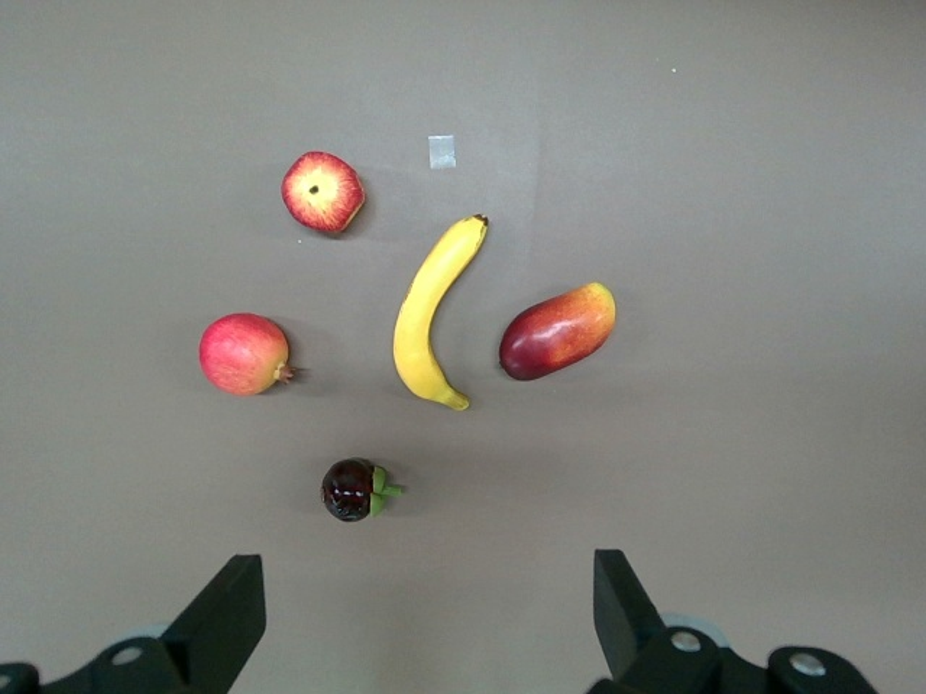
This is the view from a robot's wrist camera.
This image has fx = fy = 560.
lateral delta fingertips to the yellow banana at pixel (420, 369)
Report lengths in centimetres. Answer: 3.5 to the left
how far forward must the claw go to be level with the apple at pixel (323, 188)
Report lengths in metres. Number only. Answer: 0.329
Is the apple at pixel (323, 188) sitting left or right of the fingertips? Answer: left
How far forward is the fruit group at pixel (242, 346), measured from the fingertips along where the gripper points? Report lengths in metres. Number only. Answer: 0.338
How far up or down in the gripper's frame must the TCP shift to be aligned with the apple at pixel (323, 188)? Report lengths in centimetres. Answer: 17.4 up
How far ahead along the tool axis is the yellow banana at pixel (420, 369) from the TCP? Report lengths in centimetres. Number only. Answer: 37.6
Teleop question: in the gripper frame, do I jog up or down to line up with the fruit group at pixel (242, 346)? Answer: up
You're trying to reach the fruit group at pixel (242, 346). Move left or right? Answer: left
